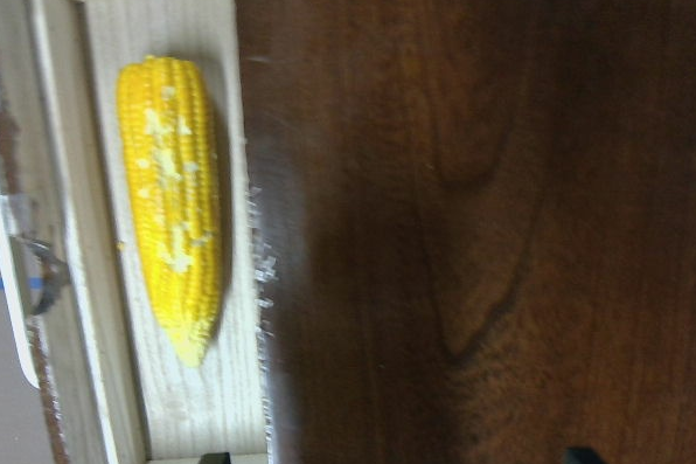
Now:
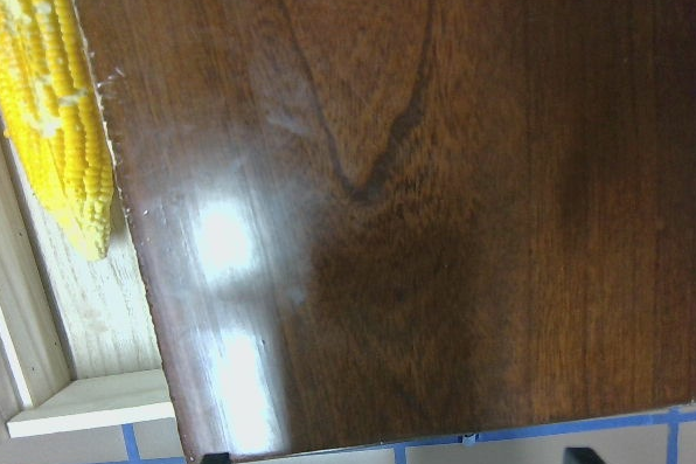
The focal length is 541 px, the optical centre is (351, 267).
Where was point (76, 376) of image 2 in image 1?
[151, 457]
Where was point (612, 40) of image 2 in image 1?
[662, 264]
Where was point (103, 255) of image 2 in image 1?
[201, 363]
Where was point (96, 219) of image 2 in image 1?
[203, 335]
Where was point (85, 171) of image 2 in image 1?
[203, 298]
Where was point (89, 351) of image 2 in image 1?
[167, 436]
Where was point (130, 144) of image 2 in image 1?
[274, 313]
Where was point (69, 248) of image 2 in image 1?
[161, 346]
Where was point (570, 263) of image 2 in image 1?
[612, 424]
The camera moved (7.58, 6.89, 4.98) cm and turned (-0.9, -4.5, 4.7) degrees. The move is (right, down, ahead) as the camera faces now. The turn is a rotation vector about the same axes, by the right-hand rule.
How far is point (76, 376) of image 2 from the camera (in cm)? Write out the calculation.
Match in image 1: (151, 457)
Lens distortion: small
With the camera's turn undone = (151, 457) rotated by (0.9, 4.5, -4.7) degrees = (214, 457)
Disparity in x = 214 - 76 = 138 px
Pixels from centre = 214 - 351 = -137 px
Depth = (focal length * move right - pixels from centre * move ahead) / disparity = (541 * 7.58 - (-137) * 4.98) / 138 = (4100.78 - (-682.26)) / 138 = 4783.04 / 138 = 34.7 cm
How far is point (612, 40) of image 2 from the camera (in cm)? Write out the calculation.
Match in image 1: (662, 264)
Lens distortion: small
With the camera's turn undone = (662, 264) rotated by (0.9, 4.5, -4.7) degrees = (720, 227)
Disparity in y = 227 - 40 = 187 px
Pixels from centre = 227 - 267 = -40 px
Depth = (focal length * move down - pixels from centre * move ahead) / disparity = (541 * 6.89 - (-40) * 4.98) / 187 = (3727.49 - (-199.2)) / 187 = 3926.69 / 187 = 21.0 cm
